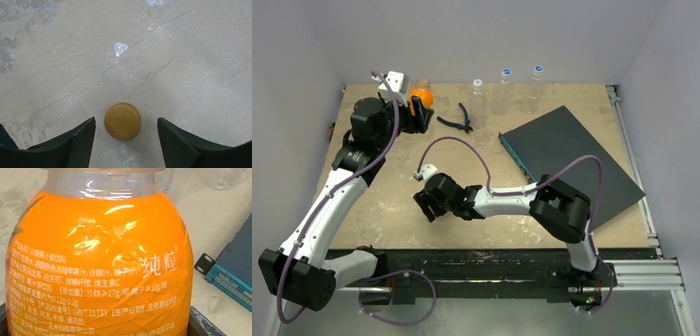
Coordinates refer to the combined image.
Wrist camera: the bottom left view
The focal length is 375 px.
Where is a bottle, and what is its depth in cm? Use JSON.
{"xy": [99, 291], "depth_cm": 9.8}
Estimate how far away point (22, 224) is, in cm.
11.1
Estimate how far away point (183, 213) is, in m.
0.591
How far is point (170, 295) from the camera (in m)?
0.105
